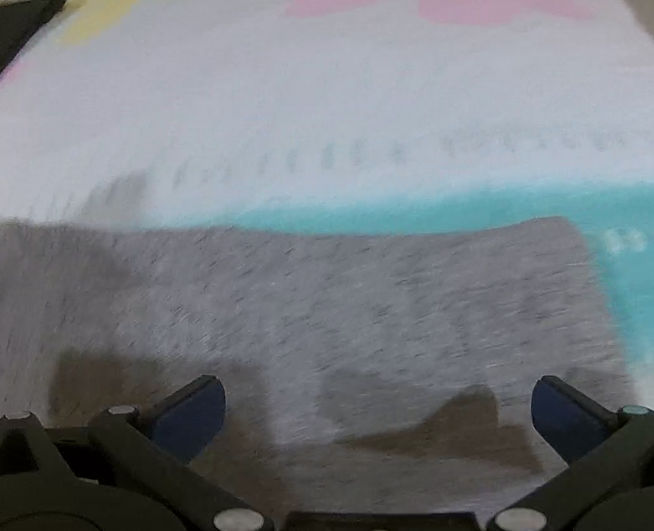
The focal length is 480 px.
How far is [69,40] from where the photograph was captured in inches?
16.70

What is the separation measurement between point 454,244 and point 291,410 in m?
0.09

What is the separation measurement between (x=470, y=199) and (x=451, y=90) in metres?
0.09

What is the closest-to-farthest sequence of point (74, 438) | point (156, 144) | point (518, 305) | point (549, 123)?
point (74, 438) < point (518, 305) < point (549, 123) < point (156, 144)

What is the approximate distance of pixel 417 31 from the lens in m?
0.31

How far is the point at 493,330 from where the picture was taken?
0.17 meters

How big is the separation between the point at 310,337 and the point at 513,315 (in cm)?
7.5

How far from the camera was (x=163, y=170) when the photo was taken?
0.897 ft

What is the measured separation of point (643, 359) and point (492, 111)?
163mm

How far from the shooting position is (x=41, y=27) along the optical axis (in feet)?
1.53

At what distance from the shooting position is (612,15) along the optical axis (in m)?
0.31

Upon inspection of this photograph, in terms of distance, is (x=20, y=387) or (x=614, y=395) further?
(x=20, y=387)

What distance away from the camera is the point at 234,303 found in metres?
0.18

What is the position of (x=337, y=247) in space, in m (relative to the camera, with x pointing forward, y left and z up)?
(0.194, -0.004, 0.007)

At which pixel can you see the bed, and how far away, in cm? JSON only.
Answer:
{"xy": [377, 120], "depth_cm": 26.5}

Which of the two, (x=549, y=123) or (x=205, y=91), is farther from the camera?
(x=205, y=91)

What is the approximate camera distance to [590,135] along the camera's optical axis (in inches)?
9.30

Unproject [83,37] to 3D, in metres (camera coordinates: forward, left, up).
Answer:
(0.418, 0.264, 0.238)
